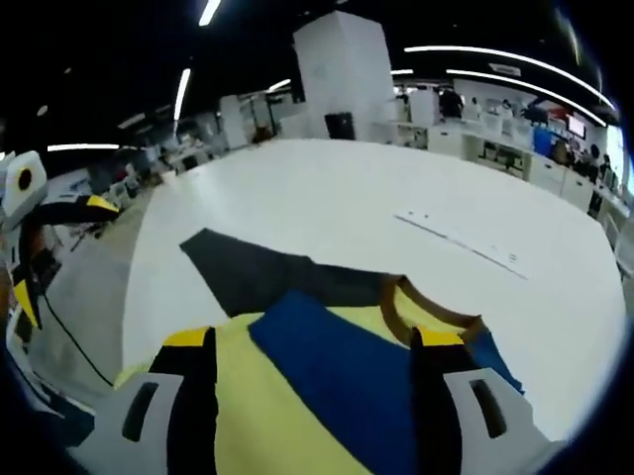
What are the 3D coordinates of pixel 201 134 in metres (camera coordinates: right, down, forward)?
(-3.284, -3.057, 5.028)

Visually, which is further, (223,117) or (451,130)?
(223,117)

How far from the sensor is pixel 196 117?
4696mm

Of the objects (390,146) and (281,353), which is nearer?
(281,353)

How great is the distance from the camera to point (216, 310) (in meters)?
0.272

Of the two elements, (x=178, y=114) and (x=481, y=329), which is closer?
(x=481, y=329)

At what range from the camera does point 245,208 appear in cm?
55.6

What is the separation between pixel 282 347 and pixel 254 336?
0.125 ft

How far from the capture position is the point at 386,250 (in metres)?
0.323

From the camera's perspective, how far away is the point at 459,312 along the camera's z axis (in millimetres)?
203

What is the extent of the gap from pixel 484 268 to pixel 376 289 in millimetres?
186

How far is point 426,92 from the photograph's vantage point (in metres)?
1.586

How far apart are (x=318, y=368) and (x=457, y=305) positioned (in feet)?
0.611

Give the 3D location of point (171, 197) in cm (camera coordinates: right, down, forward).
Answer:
(-70.9, -20.2, 87.1)

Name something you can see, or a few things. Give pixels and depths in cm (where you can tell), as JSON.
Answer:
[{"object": "collar", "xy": [431, 306], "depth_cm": 21.6}, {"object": "blue panel", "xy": [336, 380], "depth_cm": 17.0}, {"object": "grey sleeve", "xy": [258, 272], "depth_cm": 32.5}, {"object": "bare table", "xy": [327, 189], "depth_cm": 56.3}, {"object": "cable", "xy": [75, 347]}, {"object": "white column", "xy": [342, 69], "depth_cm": 208.9}]

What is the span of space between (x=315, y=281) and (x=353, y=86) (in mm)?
2768

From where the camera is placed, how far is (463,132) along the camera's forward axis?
149.3 cm

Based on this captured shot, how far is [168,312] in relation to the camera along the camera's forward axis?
27.5cm
